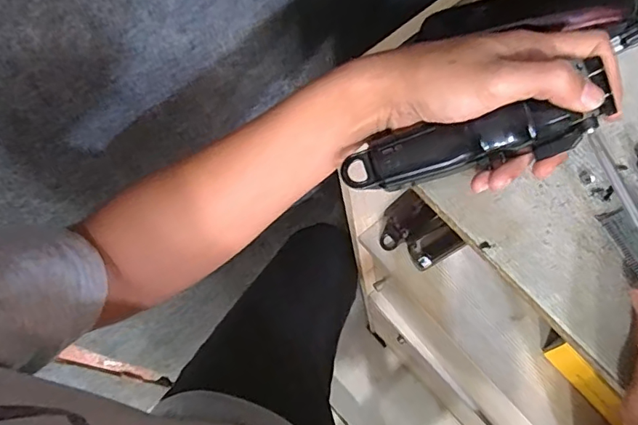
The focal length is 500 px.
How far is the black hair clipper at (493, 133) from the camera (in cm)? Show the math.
Endpoints: (347, 185), (610, 90)
Actual size ≈ 18.4 cm
Size in pixels = √((610 - 347)² + (185 - 90)²) = 280 px
Distance from the camera = focal length · actual size / size in pixels = 500 · 18.4 / 280 = 32.9 cm
